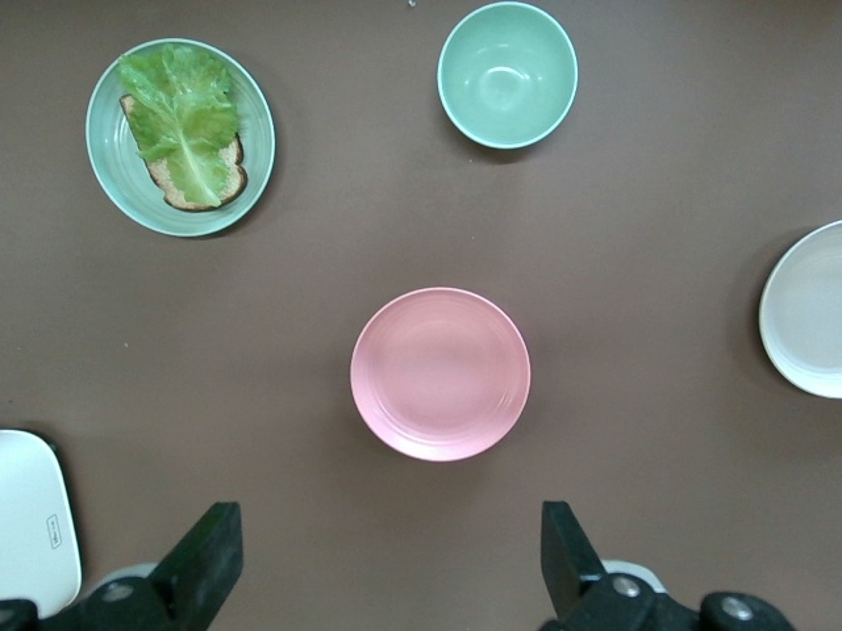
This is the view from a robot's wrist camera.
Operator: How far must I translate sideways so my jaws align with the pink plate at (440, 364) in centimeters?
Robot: right 2.7
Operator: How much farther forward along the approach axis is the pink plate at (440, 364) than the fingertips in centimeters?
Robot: 41.8
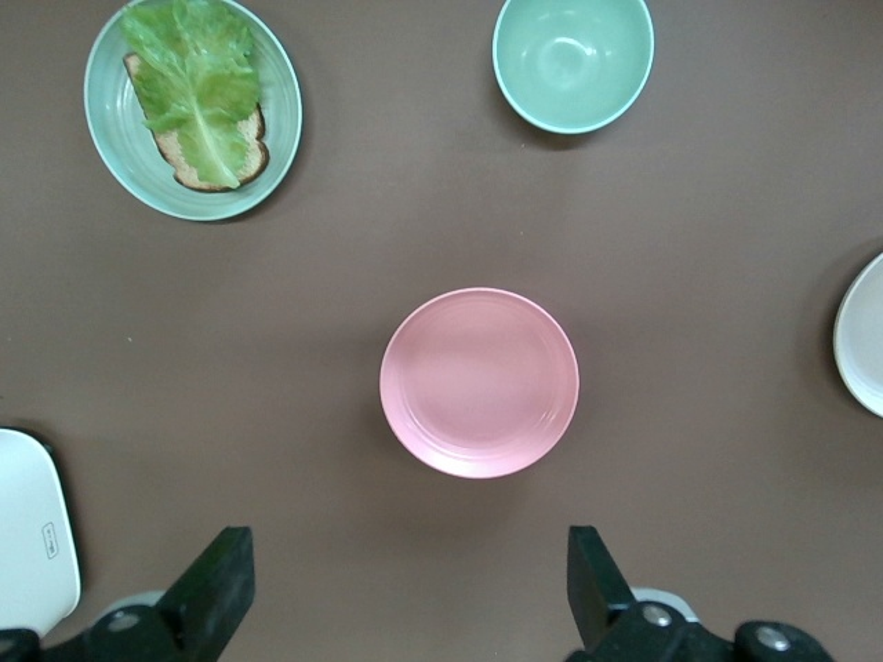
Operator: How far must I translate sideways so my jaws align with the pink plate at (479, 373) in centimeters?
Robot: right 4.4
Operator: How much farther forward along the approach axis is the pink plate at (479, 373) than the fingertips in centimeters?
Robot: 38.9
